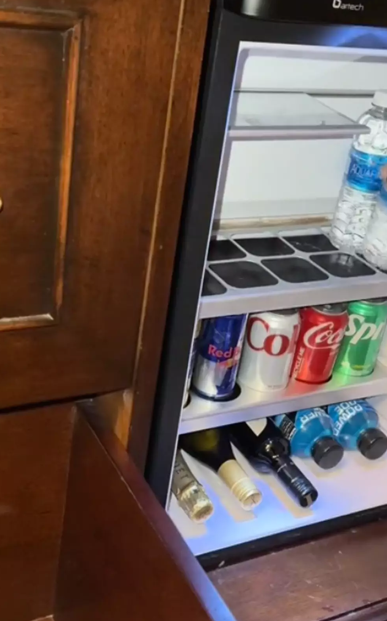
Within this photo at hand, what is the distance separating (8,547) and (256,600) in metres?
0.40

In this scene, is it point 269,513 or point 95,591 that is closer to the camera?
point 95,591

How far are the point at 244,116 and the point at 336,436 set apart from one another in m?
0.59

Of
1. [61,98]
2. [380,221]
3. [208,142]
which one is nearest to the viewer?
[61,98]

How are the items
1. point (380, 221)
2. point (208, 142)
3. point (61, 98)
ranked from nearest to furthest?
point (61, 98)
point (208, 142)
point (380, 221)

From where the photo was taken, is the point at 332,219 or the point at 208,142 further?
the point at 332,219

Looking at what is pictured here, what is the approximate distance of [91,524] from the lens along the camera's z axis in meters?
0.81

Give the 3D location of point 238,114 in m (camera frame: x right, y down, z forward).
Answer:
(0.06, -0.27, 1.08)

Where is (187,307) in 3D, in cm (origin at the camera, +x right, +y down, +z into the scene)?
(-1, 0, 83)

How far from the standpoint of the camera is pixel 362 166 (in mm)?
1159

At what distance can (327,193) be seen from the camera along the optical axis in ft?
4.30

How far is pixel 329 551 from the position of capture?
1.22 m

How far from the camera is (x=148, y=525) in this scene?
68 cm

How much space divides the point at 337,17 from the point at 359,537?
2.72 ft

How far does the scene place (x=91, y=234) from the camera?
2.28 ft

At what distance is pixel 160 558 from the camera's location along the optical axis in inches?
26.2

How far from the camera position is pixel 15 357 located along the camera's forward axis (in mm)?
722

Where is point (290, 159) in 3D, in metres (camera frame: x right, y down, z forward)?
(0.16, -0.24, 1.25)

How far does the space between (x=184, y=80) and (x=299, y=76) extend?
58 cm

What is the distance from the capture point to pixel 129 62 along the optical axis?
0.63 meters

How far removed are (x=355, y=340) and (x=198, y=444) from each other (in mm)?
302

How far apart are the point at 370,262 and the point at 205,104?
1.77 ft

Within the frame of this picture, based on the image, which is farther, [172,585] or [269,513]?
[269,513]
